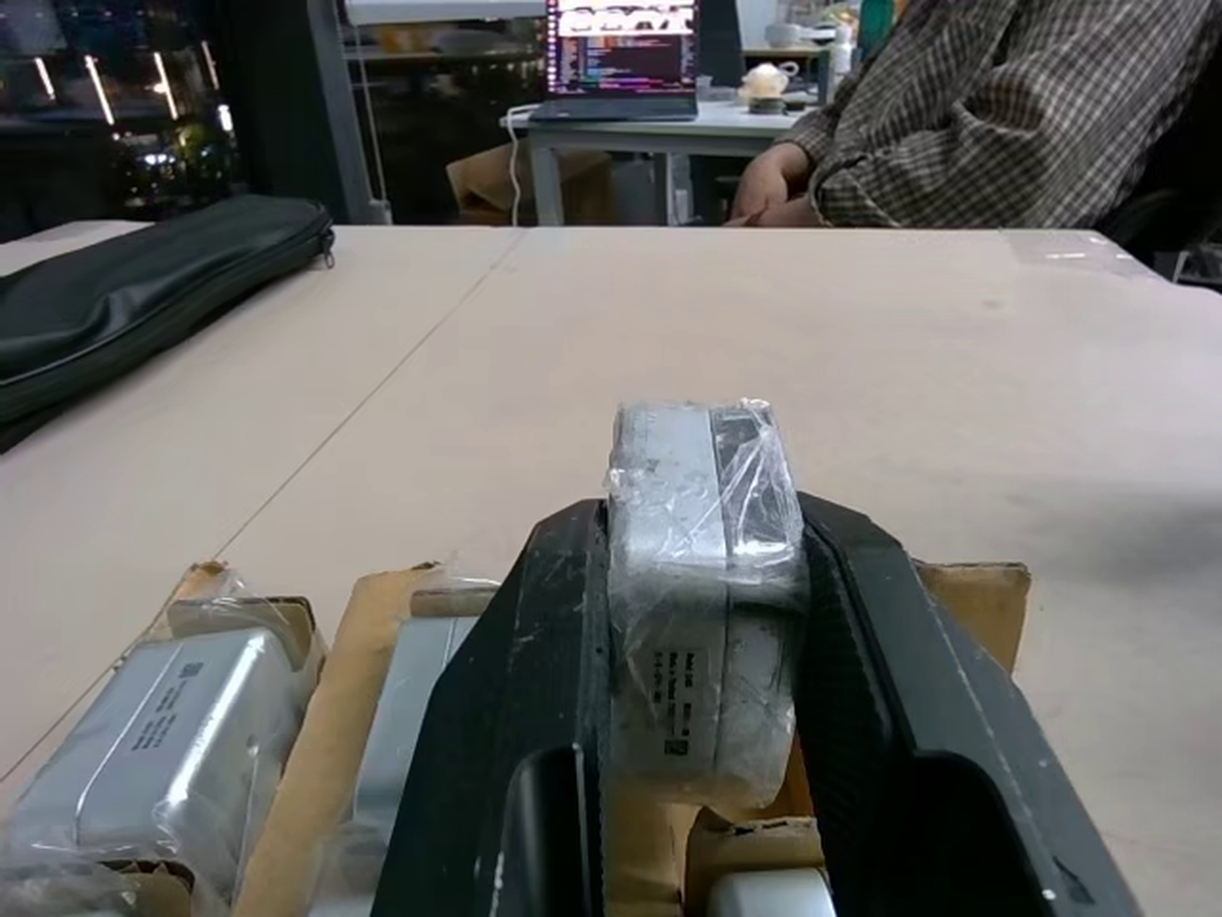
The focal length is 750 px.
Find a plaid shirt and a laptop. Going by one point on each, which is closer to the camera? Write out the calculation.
Plaid shirt: at (999, 113), depth ~ 64.3 cm
Laptop: at (621, 56), depth ~ 139.6 cm
Comparison: 64.3 < 139.6
Answer: plaid shirt
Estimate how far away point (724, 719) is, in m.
0.085
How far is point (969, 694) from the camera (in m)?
0.062
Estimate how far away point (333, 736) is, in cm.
11.6
